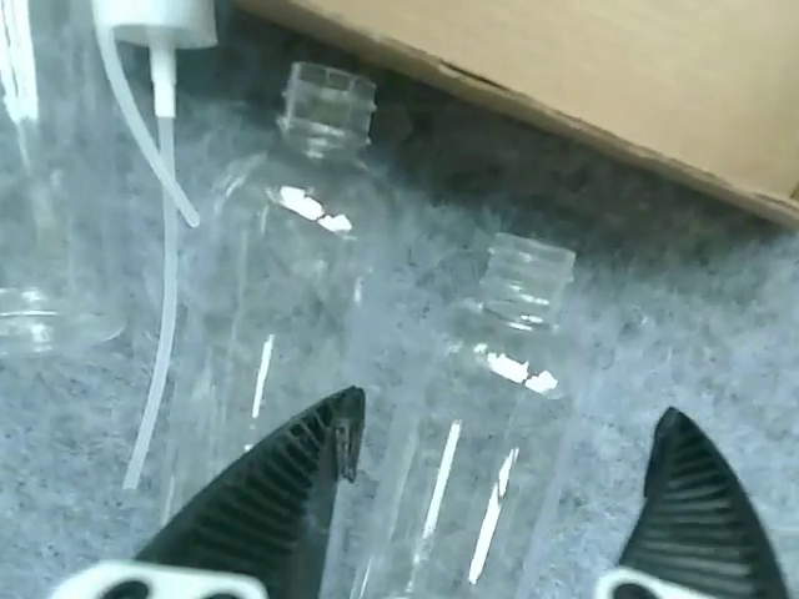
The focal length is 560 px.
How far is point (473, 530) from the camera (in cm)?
15.7
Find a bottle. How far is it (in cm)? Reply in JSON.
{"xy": [476, 458], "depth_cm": 15.3}
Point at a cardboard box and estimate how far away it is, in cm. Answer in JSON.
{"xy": [681, 87], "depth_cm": 13.1}
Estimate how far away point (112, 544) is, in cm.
16.3
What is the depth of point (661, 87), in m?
0.13
